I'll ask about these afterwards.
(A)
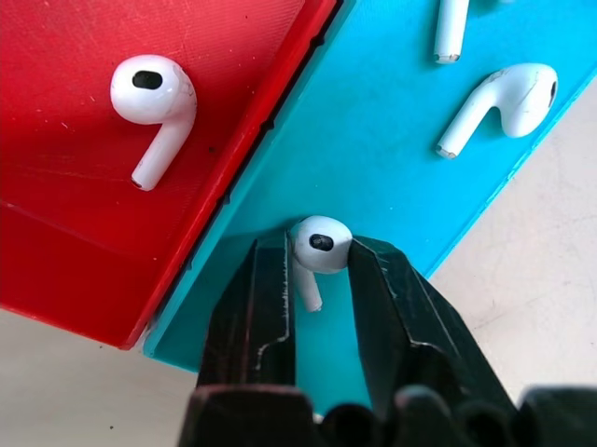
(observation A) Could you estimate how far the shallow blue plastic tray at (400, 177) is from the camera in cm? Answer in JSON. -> {"result_cm": 10.2}
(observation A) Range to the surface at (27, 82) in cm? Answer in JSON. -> {"result_cm": 8.4}
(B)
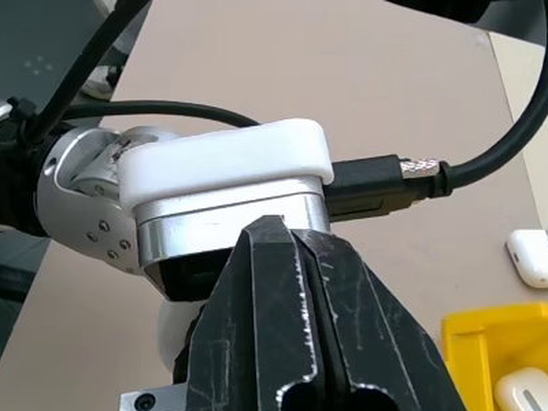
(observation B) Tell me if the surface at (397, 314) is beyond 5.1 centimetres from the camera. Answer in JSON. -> {"result": true}
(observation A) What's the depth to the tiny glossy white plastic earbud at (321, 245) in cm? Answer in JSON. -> {"result_cm": 9.3}
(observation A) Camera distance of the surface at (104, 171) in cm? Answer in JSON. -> {"result_cm": 9.2}
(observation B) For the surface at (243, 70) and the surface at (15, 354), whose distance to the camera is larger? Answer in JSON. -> {"result": "surface at (243, 70)"}
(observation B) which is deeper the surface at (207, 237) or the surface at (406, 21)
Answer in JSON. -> {"result": "surface at (406, 21)"}
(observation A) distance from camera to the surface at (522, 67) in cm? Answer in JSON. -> {"result_cm": 8.8}
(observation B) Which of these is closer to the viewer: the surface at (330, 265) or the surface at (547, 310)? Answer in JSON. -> {"result": "surface at (330, 265)"}
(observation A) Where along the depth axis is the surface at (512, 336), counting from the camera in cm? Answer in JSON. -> {"result_cm": 13.3}
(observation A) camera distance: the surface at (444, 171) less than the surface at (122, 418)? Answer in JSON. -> {"result": true}
